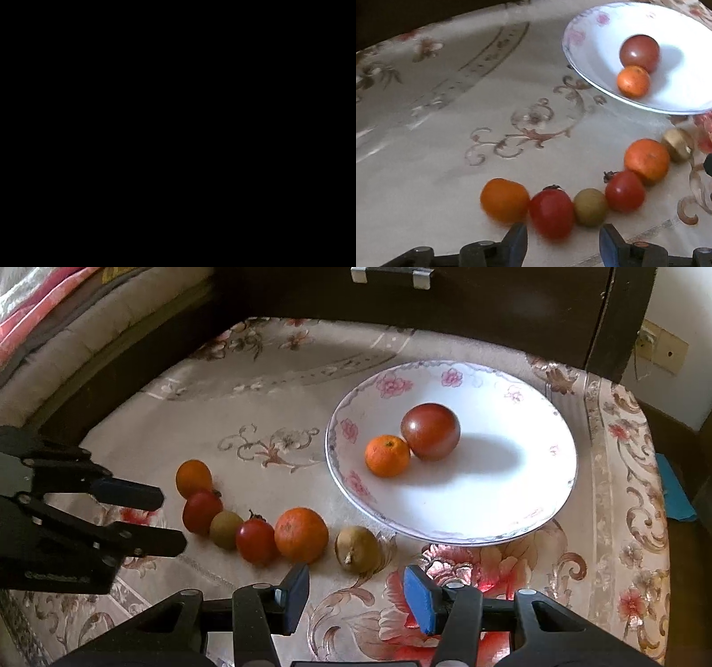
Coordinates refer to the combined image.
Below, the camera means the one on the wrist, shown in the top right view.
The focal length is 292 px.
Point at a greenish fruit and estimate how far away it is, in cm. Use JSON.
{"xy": [591, 207], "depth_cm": 19.4}
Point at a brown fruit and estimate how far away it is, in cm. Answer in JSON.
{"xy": [677, 145], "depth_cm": 22.2}
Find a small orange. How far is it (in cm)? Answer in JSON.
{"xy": [634, 81], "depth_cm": 24.4}
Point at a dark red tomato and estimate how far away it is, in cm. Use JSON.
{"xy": [639, 53], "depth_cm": 25.3}
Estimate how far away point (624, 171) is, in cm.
20.3
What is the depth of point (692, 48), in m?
0.299
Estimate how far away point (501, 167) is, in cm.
22.8
